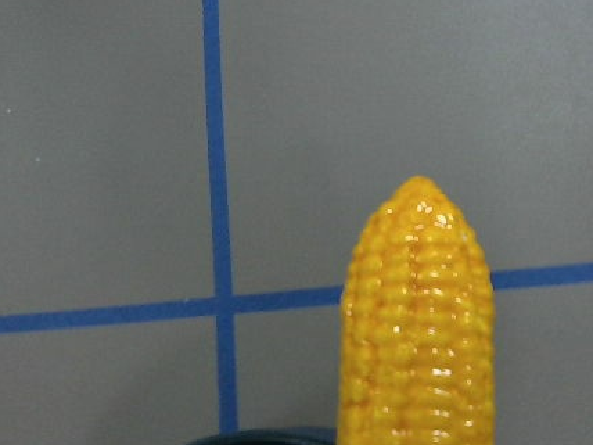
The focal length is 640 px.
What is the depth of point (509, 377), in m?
0.319
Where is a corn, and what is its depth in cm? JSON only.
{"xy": [414, 434], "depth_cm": 16.2}
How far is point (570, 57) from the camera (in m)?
0.352
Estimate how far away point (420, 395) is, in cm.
16.5
